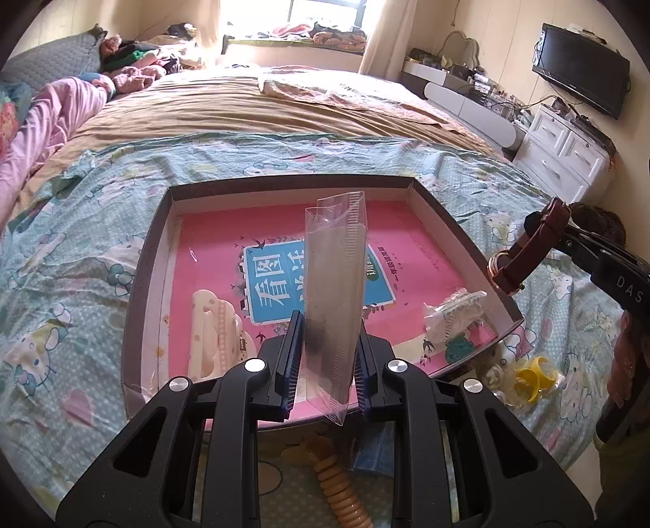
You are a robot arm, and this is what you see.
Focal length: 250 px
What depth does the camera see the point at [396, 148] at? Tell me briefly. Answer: The point at [396, 148] has a depth from the camera of 446 mm.
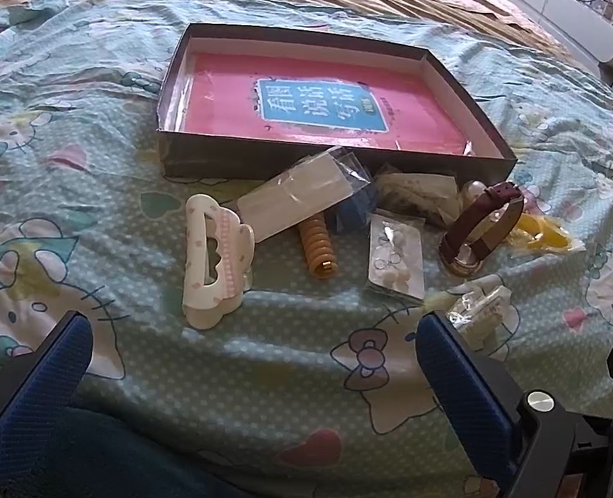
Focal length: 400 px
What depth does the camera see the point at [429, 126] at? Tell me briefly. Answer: The point at [429, 126] has a depth from the camera of 385 mm.
